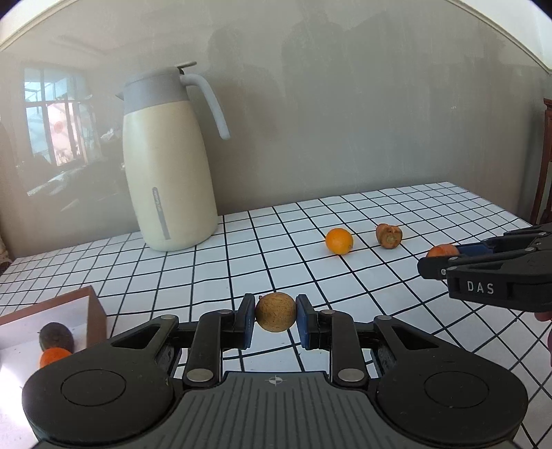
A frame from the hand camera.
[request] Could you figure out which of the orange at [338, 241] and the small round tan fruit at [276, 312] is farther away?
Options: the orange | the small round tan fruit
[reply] the orange
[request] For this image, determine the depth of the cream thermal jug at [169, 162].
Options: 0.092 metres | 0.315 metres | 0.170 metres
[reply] 0.315 metres
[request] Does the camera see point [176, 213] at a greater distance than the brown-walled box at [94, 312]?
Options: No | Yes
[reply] Yes
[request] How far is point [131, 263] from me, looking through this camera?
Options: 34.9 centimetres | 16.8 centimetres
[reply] 34.9 centimetres
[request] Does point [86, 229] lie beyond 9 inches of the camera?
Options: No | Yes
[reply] Yes
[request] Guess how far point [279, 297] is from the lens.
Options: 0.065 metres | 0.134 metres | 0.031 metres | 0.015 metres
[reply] 0.134 metres
